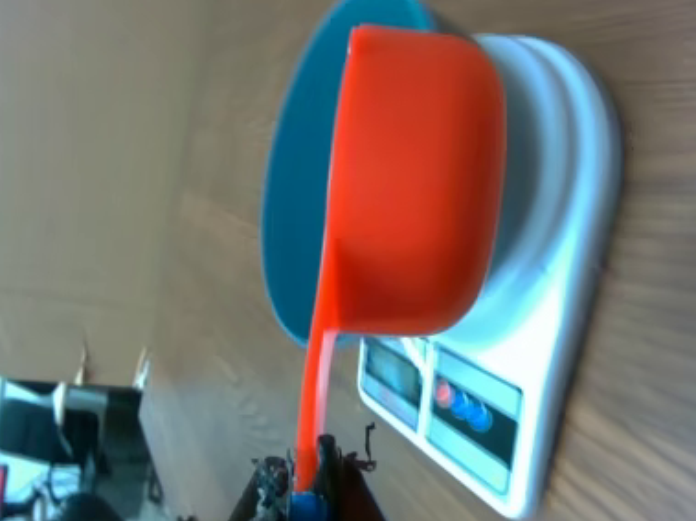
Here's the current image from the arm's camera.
Query: farther from camera: the spot at column 647, row 22 than the spot at column 149, row 237?
Result: no
Query: farther from camera: the spot at column 294, row 241 than the spot at column 180, row 169?
Result: no
Query: farther from camera: the spot at column 518, row 375 than the spot at column 421, row 501?
Result: no
Query: what depth is the spot at column 219, row 408 at
Result: Around 67.7 cm.
Query: Kindly provide the distance between the spot at column 294, row 241 and the spot at column 518, row 375.
Result: 14.7 cm or so.
